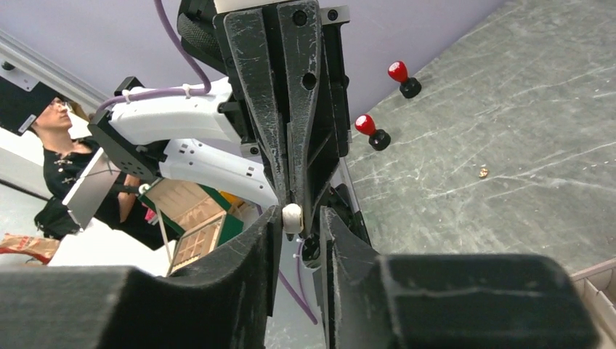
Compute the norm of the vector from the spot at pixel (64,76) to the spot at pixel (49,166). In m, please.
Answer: Looks like 0.974 m.
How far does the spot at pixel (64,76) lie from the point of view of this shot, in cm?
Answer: I'd say 62.2 cm.
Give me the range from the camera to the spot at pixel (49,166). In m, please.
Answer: Its depth is about 1.339 m.
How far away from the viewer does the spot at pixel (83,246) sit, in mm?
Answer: Maybe 2554 mm.
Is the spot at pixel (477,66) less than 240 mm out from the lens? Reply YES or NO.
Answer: NO.
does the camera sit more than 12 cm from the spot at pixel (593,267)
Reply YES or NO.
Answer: YES.
